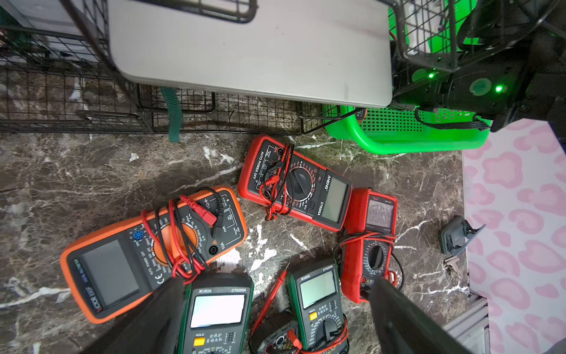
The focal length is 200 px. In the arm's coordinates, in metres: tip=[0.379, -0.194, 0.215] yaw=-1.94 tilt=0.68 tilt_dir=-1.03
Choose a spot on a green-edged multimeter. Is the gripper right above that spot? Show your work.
Green-edged multimeter: at (313, 285)
Where the gripper would land: (220, 229)
Gap right in the image ≈ 0.146 m
Gap up in the image ≈ -0.098 m
Image right, in the arm's axes = (cos(yaw), sin(yaw)) = (cos(-1.94), sin(-1.94)) = (-0.361, -0.933)
Image up, in the arm's axes = (-sin(yaw), cos(yaw)) = (0.933, -0.361)
Move = gap right × image right + gap up × image up = 0.146 × (-0.361, -0.933) + (-0.098) × (0.933, -0.361) = (-0.144, -0.101) m
New position = tip + move = (0.379, -0.194) + (-0.144, -0.101) = (0.235, -0.295) m
Distance to move = √((-0.144)² + (-0.101)²) = 0.176 m
Lined up (within 0.02 m)? 0.176 ≥ 0.02, so no
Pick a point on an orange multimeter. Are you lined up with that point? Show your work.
Orange multimeter: at (115, 264)
Where the gripper would land: (220, 229)
Gap right in the image ≈ -0.099 m
Gap up in the image ≈ -0.026 m
Image right, in the arm's axes = (cos(yaw), sin(yaw)) = (cos(-1.94), sin(-1.94)) = (-0.361, -0.933)
Image up, in the arm's axes = (-sin(yaw), cos(yaw)) = (0.933, -0.361)
Move = gap right × image right + gap up × image up = -0.099 × (-0.361, -0.933) + (-0.026) × (0.933, -0.361) = (0.011, 0.102) m
New position = tip + move = (0.379, -0.194) + (0.011, 0.102) = (0.390, -0.092) m
Distance to move = √(0.011² + 0.102²) = 0.103 m
Lined up (within 0.02 m)? 0.103 ≥ 0.02, so no
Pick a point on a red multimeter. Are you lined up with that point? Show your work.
Red multimeter: at (280, 175)
Where the gripper would land: (220, 229)
Gap right in the image ≈ 0.081 m
Gap up in the image ≈ 0.060 m
Image right, in the arm's axes = (cos(yaw), sin(yaw)) = (cos(-1.94), sin(-1.94)) = (-0.361, -0.933)
Image up, in the arm's axes = (-sin(yaw), cos(yaw)) = (0.933, -0.361)
Move = gap right × image right + gap up × image up = 0.081 × (-0.361, -0.933) + 0.060 × (0.933, -0.361) = (0.027, -0.097) m
New position = tip + move = (0.379, -0.194) + (0.027, -0.097) = (0.406, -0.291) m
Distance to move = √(0.027² + (-0.097)²) = 0.101 m
Lined up (within 0.02 m)? 0.101 ≥ 0.02, so no
